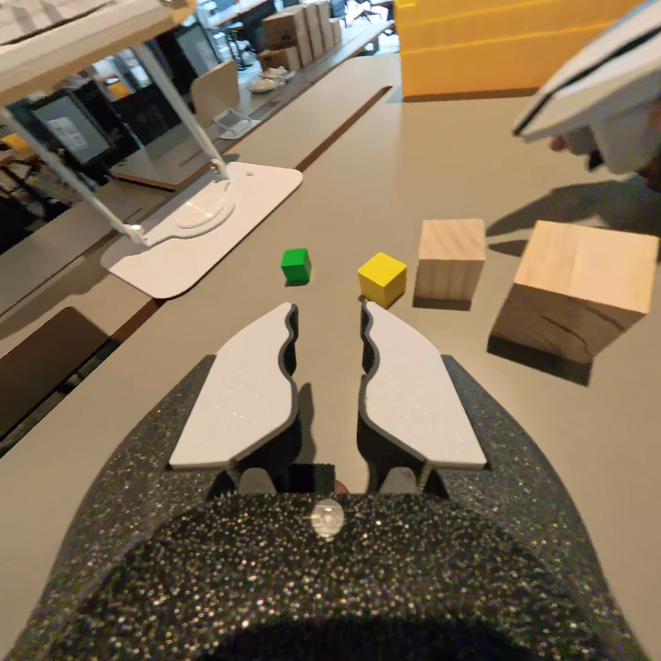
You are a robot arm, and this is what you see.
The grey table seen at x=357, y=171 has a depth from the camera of 0.323 metres.
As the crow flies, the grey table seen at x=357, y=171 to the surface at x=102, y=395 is 0.333 metres.
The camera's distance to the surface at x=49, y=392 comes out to 0.231 metres.
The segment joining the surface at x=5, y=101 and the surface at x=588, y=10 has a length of 0.532 metres.
